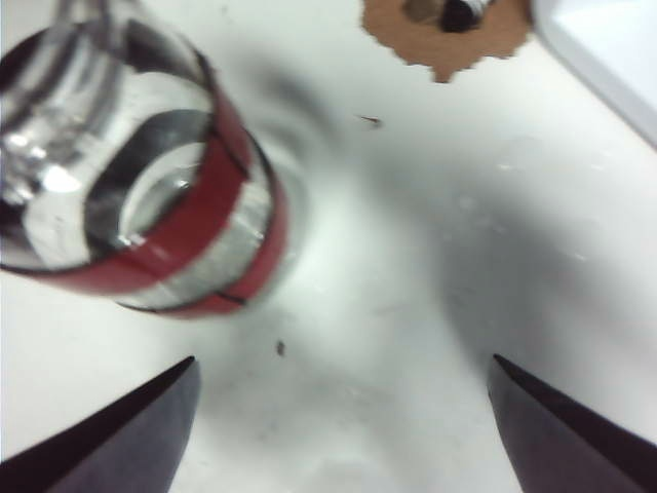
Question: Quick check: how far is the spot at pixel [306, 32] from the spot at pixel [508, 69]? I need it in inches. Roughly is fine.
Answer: 4 in

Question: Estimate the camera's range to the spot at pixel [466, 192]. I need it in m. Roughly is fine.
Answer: 0.19 m

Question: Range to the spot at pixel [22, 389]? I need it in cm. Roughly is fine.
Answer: 20 cm

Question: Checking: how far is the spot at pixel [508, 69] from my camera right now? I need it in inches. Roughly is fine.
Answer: 8 in

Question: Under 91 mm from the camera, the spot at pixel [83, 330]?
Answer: Nope

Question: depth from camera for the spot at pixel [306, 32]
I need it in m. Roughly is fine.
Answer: 0.22 m

